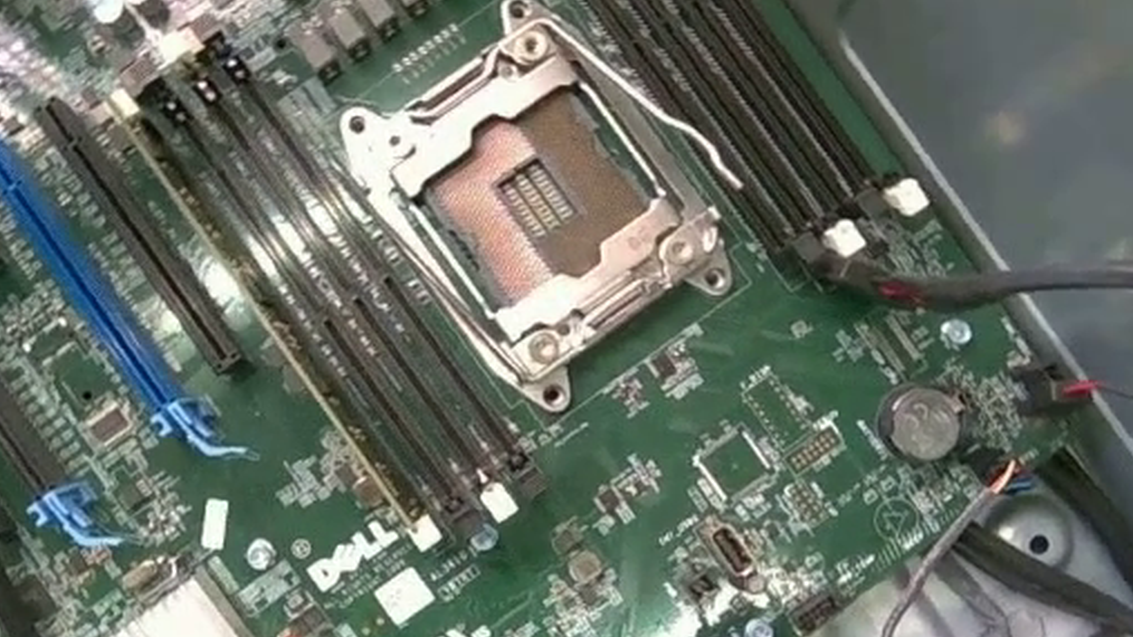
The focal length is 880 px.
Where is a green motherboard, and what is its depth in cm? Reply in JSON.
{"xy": [713, 490], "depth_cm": 24.7}
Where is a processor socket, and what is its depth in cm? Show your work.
Position in the image: (530, 191)
Endpoints: (456, 77), (630, 317)
Size in pixels = √((630 − 456)² + (317 − 77)²) = 296 px
True size ≈ 8.3 cm
Depth = focal length × true size ÷ size in pixels = 880 × 8.3 ÷ 296 = 24.7 cm
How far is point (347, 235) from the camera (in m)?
0.245
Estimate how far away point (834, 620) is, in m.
0.249
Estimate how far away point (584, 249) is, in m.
0.245
